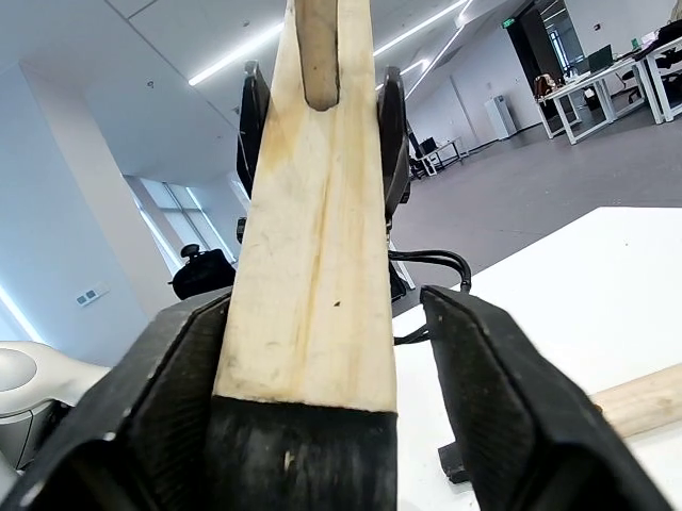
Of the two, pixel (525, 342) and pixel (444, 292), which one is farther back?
pixel (444, 292)
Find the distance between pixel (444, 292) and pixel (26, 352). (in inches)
11.9
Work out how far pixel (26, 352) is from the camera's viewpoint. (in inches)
9.3
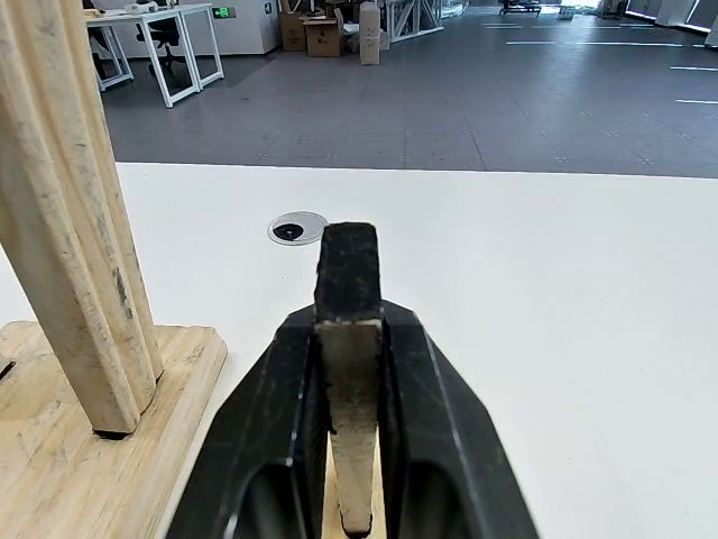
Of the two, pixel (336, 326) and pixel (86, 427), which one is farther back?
pixel (86, 427)
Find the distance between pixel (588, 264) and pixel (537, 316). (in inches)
2.8
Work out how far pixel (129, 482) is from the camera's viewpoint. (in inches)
5.2
